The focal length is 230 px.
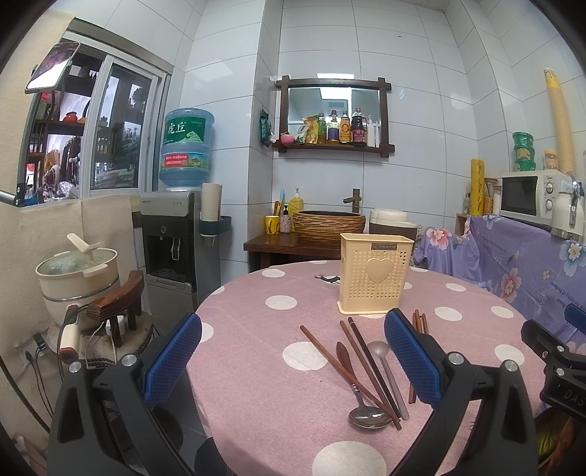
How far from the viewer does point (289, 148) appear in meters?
1.387

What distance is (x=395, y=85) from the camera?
3.934ft

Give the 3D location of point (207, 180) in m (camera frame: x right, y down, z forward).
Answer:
(-0.442, -0.303, 1.104)

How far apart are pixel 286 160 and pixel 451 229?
4.037 ft

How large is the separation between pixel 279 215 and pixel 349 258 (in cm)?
102.7

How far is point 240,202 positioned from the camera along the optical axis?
3.717 feet

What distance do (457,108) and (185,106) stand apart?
184.4cm

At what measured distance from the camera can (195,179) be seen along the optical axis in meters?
0.996

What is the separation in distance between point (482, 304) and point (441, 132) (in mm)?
1308

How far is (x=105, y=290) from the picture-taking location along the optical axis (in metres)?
0.433

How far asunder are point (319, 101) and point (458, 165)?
1060 mm

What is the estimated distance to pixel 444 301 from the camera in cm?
46.2

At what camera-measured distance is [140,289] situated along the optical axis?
19.18 inches

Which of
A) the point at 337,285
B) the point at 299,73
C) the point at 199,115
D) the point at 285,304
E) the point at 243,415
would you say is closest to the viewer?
the point at 243,415

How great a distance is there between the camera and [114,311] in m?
0.363

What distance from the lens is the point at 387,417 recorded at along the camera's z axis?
0.162 m

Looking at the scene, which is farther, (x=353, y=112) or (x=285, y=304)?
(x=353, y=112)

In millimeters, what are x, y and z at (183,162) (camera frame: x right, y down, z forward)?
(-496, -345, 910)

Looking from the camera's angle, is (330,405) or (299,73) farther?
(299,73)

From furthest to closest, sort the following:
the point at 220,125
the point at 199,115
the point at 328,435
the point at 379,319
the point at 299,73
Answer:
the point at 299,73
the point at 220,125
the point at 199,115
the point at 379,319
the point at 328,435

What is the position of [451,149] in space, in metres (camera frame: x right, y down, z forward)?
(1.091, -0.620, 1.201)

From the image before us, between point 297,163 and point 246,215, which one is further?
point 297,163

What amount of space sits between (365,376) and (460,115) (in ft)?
5.835
